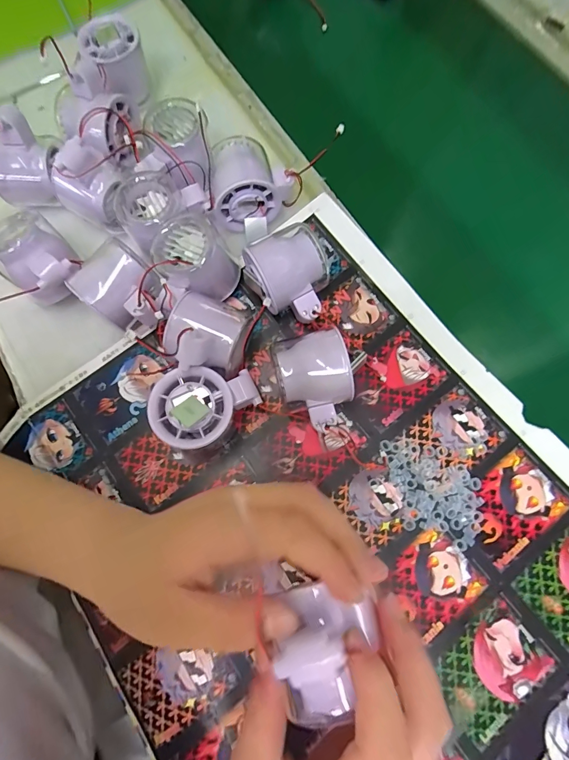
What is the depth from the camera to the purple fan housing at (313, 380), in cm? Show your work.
Edges: (294, 338), (322, 432)
Real span across the view ≈ 7.8 cm
Span in pixels = √((322 − 294)² + (432 − 338)²) = 98 px
Focal length ≈ 370 px
Distance = focal length × real span ÷ span in pixels = 370 × 7.8 ÷ 98 = 29.4 cm
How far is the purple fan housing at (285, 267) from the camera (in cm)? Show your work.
Edges: (301, 223), (301, 322)
Real span across the view ≈ 8.4 cm
Span in pixels = 322 − 223 = 99 px
Distance = focal length × real span ÷ span in pixels = 370 × 8.4 ÷ 99 = 31.4 cm
